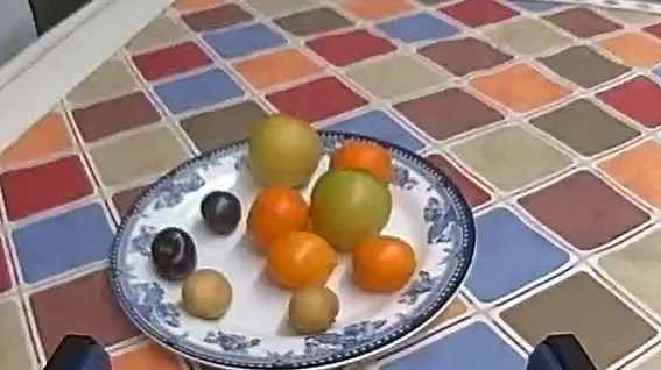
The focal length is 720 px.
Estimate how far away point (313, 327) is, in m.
0.364
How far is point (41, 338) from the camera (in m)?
0.379
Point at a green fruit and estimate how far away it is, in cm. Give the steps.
Position in the image: (350, 207)
Edge pixels: (321, 178), (376, 233)
Span in the image = sqrt((376 - 321)**2 + (233 - 178)**2) = 78 px
Real span ~ 4.5 cm
Distance from the camera = focal length * real span / span in the image = 720 * 4.5 / 78 = 41.5 cm
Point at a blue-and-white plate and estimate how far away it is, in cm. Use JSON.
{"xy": [252, 338], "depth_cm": 36.1}
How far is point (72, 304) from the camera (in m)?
0.402
